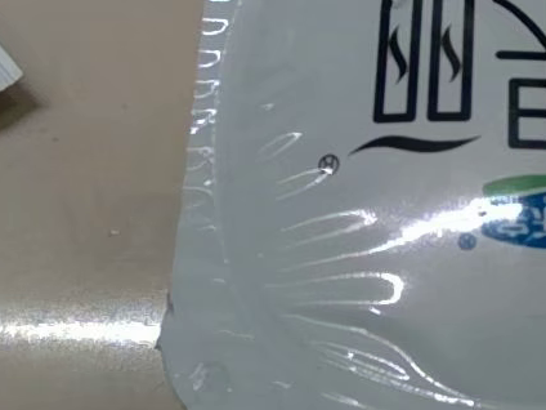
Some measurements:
Seen from the camera, the point at (251, 329) lies at a depth of 77 mm.
The distance between the lens and the point at (354, 50) is 85 mm.
The point at (471, 85) lies at roughly 81 mm from the camera.
The range from the camera to the point at (442, 308) is 75 mm.
